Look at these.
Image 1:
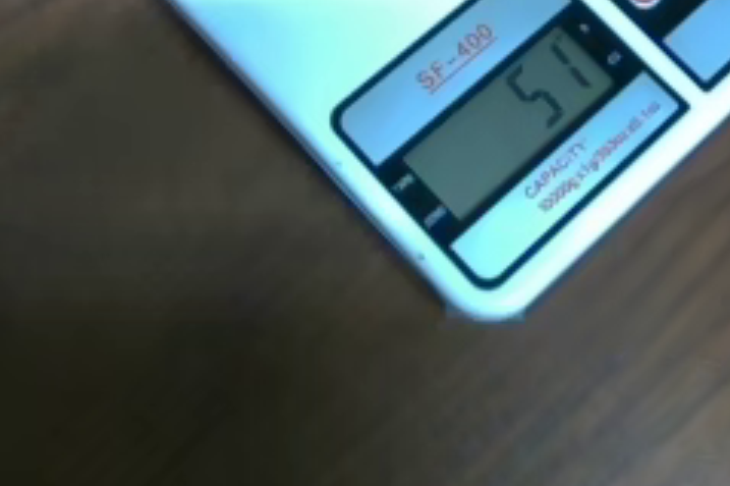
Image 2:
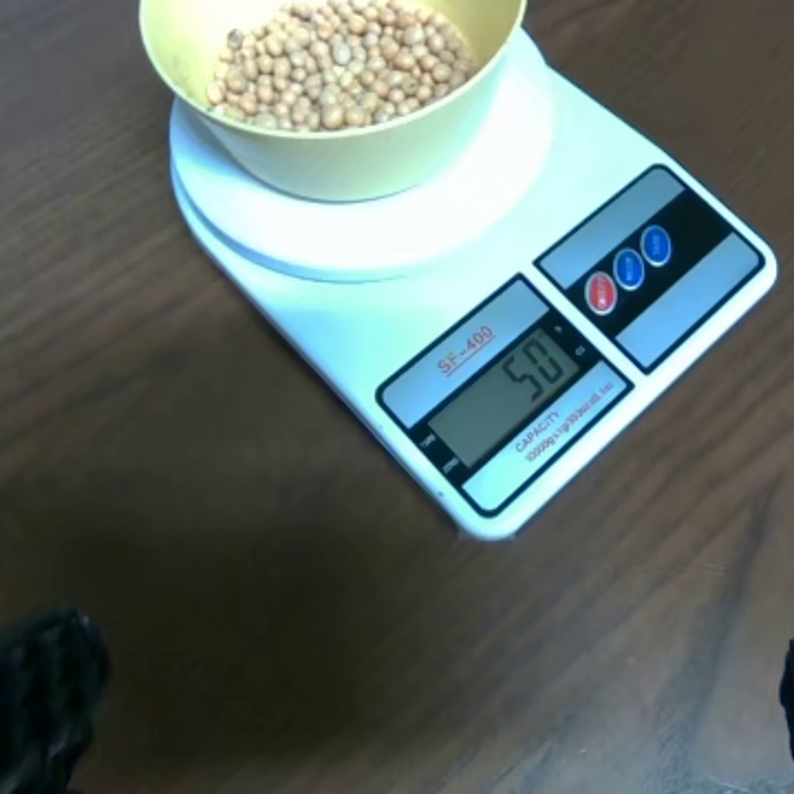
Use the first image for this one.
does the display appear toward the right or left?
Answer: right
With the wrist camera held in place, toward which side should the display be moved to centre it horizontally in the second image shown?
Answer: left
